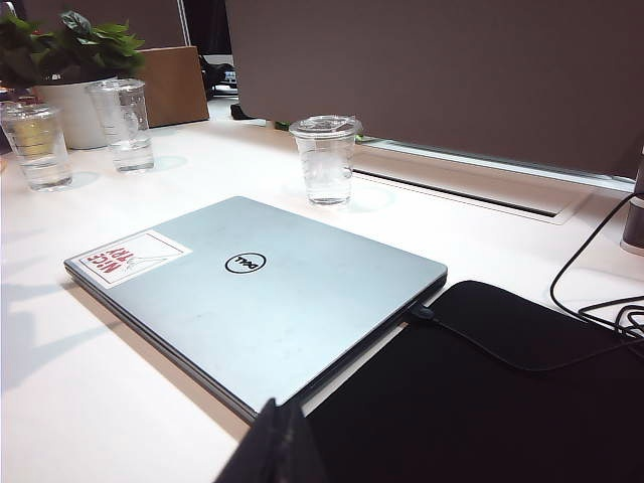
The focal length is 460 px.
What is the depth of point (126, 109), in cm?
75.9
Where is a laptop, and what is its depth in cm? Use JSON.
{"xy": [252, 292], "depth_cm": 40.6}
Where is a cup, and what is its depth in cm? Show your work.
Position in the image: (324, 161)
Edges: (325, 115), (325, 204)
Apparent size = 204 - 115 = 89 px
Real size ≈ 11.8 cm
Depth = focal length * real size / apparent size = 460 * 11.8 / 89 = 61.0 cm
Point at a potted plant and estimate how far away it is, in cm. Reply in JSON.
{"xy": [70, 59], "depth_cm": 91.5}
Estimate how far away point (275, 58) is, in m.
0.919
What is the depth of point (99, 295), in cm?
42.5
